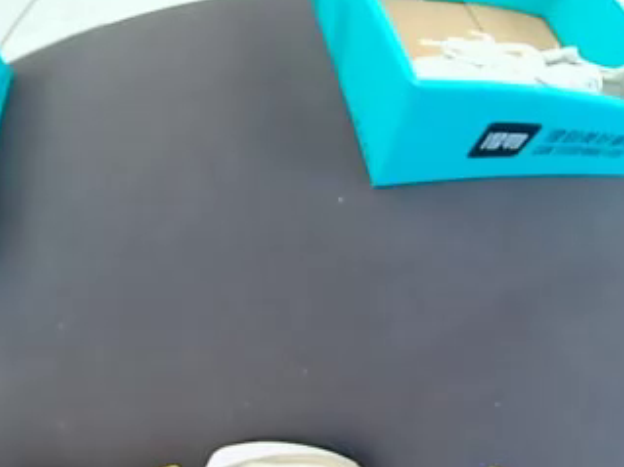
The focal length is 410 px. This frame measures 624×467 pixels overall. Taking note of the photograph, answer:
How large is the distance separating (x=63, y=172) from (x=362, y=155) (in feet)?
0.981

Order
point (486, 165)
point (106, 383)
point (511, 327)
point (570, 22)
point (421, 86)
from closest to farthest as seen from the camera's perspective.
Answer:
point (421, 86)
point (106, 383)
point (511, 327)
point (486, 165)
point (570, 22)

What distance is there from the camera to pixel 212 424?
0.938 ft

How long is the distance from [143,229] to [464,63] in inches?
12.76

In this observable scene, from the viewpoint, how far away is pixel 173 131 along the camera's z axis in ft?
1.269

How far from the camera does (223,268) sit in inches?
13.21

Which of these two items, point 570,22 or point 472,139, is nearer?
point 472,139

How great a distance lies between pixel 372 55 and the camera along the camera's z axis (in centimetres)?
30.4

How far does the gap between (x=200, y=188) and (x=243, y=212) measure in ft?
0.156

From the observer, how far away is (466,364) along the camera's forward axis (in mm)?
315

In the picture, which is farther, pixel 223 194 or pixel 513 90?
pixel 223 194

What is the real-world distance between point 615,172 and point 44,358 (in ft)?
2.093

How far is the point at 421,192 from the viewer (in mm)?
374

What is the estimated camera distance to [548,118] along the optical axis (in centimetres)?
29.1

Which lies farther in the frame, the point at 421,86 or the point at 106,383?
the point at 106,383

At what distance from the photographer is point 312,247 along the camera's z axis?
34.7 centimetres

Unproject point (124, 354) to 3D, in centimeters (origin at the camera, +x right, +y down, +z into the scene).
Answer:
(-15.6, 9.2, 30.3)

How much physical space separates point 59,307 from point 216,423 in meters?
0.176

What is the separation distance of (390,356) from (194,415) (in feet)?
0.536

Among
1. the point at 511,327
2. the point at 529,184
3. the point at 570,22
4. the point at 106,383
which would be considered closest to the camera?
the point at 106,383

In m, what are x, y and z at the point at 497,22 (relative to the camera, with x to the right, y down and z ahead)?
(0.252, -0.318, 0.494)

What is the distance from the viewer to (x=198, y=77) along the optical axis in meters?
0.416

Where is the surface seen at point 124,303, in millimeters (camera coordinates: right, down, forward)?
(-159, 53, 319)
